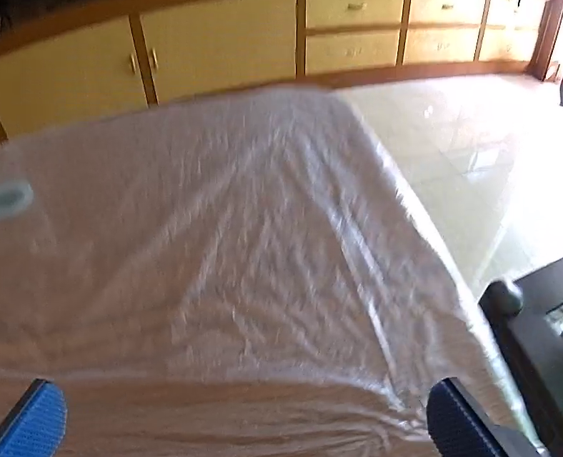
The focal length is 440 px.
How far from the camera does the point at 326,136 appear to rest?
0.270 metres

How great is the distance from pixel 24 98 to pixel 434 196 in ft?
4.657

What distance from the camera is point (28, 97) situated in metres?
1.295

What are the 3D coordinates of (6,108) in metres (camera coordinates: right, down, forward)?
(-0.948, -0.444, 1.280)

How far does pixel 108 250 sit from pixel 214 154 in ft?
0.285

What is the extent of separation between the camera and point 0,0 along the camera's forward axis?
1.186m

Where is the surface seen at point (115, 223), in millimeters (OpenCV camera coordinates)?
(-87, -3, 221)

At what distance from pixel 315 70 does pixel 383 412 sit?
5.463 ft

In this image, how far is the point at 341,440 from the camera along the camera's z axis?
0.487ft

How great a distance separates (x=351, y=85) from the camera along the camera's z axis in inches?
69.71

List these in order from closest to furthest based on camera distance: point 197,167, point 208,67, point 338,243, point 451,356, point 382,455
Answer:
point 382,455
point 451,356
point 338,243
point 197,167
point 208,67

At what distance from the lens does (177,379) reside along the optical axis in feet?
0.539

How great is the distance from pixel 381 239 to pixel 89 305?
143 millimetres

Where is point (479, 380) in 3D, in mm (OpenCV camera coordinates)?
(84, 62, 163)

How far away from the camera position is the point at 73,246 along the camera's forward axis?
21.0 centimetres

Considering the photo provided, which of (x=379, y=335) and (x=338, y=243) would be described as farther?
(x=338, y=243)

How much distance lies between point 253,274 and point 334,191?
2.72 inches

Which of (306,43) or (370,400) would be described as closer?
(370,400)

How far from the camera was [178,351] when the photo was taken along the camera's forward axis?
0.172 metres

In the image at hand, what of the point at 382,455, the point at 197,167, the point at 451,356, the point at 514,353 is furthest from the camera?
the point at 514,353

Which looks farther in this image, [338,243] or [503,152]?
[503,152]

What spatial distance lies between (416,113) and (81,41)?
1269mm

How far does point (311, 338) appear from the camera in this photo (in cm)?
17.8
